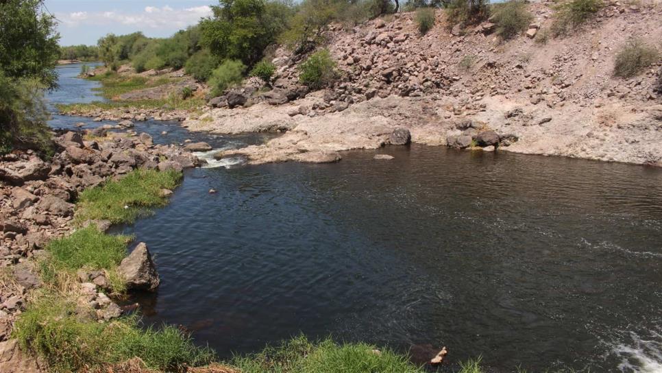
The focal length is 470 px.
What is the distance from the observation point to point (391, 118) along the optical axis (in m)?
43.1

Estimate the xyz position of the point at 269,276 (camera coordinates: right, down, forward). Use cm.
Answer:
(-223, 327, 1719)

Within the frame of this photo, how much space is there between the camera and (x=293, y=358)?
1231 centimetres

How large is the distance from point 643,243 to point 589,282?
5.34m

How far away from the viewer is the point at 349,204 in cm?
2525

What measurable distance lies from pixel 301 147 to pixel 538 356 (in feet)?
91.6

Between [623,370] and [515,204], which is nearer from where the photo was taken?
[623,370]

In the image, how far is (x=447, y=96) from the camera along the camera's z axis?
44688 millimetres

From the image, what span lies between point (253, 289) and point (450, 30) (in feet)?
143

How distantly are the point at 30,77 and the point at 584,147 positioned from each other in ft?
129

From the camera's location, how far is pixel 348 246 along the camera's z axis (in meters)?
19.9

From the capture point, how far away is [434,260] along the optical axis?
18.3 metres

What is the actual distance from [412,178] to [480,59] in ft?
73.7

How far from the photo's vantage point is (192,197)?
26.8 m

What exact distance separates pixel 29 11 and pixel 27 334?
31.2 m

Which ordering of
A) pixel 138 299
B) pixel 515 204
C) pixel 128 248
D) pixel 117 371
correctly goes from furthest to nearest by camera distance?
pixel 515 204
pixel 128 248
pixel 138 299
pixel 117 371

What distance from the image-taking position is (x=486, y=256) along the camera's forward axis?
18531 mm

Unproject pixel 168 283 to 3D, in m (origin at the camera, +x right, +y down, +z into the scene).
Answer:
(-5.74, 3.42, 16.69)

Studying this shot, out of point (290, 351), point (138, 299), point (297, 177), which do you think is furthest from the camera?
point (297, 177)

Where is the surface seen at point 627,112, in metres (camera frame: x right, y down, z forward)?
(21.73, -5.45, 34.69)

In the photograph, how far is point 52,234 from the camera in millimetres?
19531

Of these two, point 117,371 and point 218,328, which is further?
point 218,328

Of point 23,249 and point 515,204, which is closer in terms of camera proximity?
point 23,249
